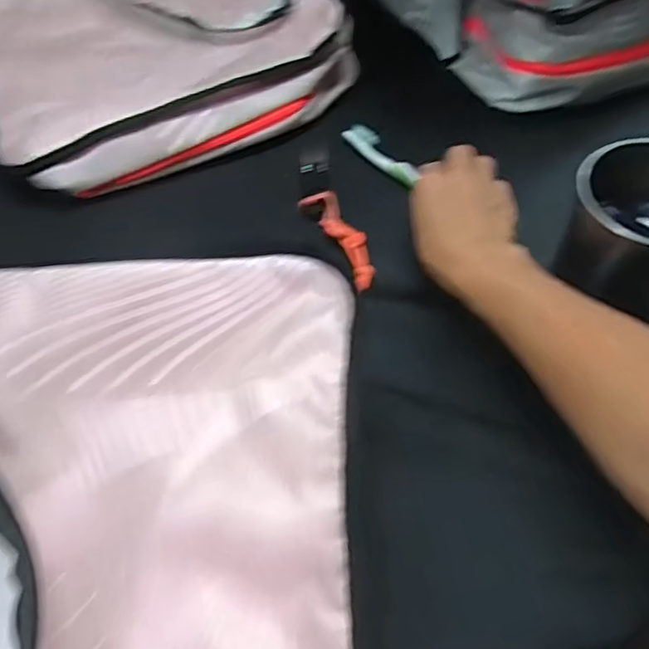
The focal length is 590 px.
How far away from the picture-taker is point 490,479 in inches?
14.77

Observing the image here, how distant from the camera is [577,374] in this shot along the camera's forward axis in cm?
31.2

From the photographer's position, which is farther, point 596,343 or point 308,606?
point 596,343

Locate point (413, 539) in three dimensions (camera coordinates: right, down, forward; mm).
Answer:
(54, 130, 359)

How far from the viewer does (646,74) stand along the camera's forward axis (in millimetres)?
563

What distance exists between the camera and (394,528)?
0.360 metres

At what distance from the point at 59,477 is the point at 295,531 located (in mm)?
157

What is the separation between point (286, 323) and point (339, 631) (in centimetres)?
16.4

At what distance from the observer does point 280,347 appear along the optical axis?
0.343 metres

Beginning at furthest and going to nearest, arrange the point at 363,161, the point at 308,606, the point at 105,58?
the point at 105,58 → the point at 363,161 → the point at 308,606

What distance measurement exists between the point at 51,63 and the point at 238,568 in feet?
1.847

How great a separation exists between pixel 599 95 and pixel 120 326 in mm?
475

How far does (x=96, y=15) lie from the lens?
0.662 metres

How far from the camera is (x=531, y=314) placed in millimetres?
350

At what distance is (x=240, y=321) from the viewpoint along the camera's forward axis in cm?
36.2

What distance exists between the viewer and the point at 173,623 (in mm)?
296

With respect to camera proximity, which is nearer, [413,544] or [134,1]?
[413,544]

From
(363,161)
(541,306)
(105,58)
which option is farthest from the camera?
(105,58)

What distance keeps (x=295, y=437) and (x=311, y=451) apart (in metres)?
0.013

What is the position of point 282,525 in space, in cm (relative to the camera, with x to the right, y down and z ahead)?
(-2.1, 9.9, 29.0)

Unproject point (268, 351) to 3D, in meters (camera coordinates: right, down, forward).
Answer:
(-0.033, 0.016, 0.345)

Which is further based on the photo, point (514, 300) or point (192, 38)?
point (192, 38)

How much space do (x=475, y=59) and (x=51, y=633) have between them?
0.605 meters
